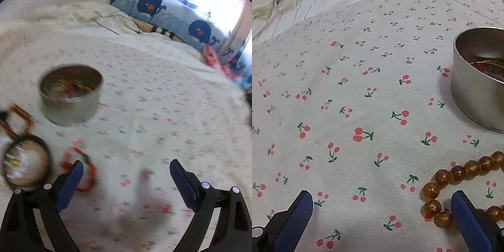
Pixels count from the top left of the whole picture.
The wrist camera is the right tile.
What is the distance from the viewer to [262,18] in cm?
53.2

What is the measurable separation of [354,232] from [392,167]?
5.5 cm

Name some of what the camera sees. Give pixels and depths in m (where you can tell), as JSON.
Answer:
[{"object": "bed", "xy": [288, 126], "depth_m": 0.186}, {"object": "amber bracelet", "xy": [478, 164]}, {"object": "open tin", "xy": [503, 104], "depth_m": 0.115}]

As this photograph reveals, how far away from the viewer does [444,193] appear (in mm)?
118

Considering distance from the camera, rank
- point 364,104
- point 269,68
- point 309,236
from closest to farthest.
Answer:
point 309,236 < point 364,104 < point 269,68

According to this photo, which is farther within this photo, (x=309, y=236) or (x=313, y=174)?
(x=313, y=174)

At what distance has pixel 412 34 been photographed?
9.69 inches

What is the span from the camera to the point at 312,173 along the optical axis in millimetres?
153

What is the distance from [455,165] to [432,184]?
0.87 inches

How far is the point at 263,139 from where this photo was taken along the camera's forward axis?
18.3 cm

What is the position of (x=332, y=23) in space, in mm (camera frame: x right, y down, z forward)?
(-90, -202, 332)

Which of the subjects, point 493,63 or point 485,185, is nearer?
point 485,185

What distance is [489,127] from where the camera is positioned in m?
0.137

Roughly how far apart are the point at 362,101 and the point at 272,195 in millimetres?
123

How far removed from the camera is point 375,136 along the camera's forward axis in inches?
6.16

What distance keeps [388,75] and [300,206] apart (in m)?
0.149

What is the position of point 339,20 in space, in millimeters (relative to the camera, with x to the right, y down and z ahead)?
(-75, -207, 331)

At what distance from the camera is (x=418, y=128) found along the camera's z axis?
0.495 ft
